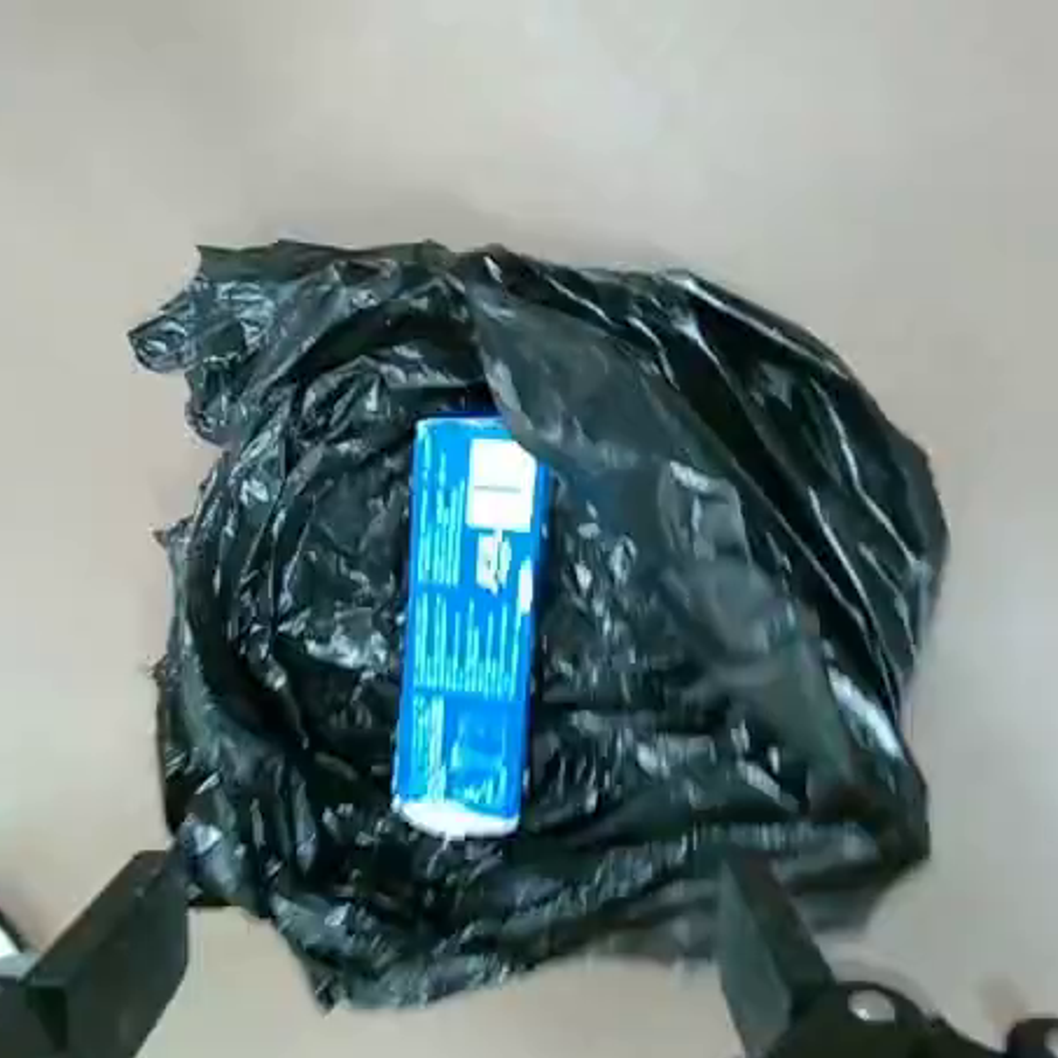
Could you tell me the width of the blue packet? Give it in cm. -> 5.5 cm.
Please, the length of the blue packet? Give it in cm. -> 19.0 cm.
